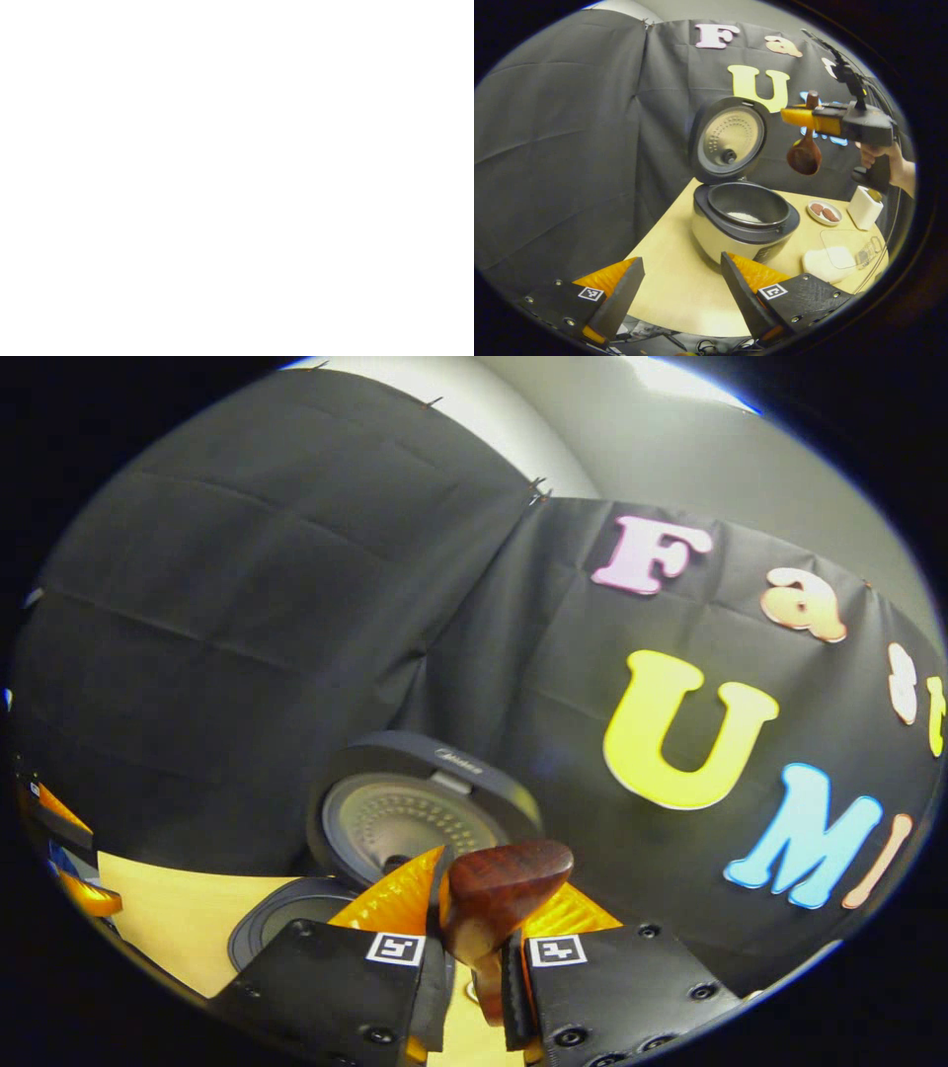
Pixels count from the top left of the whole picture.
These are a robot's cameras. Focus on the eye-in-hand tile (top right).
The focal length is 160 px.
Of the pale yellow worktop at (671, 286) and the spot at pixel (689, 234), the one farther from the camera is the spot at pixel (689, 234).
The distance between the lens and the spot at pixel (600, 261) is 590 millimetres.
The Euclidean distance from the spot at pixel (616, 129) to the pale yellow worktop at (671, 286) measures 771 millimetres.
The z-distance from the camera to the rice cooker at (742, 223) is 302 millimetres.
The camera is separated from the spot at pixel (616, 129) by 639 millimetres.
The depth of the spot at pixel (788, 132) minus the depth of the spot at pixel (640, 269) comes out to 657 millimetres.
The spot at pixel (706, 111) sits 315 millimetres from the camera.
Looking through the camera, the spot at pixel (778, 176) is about 860 millimetres away.
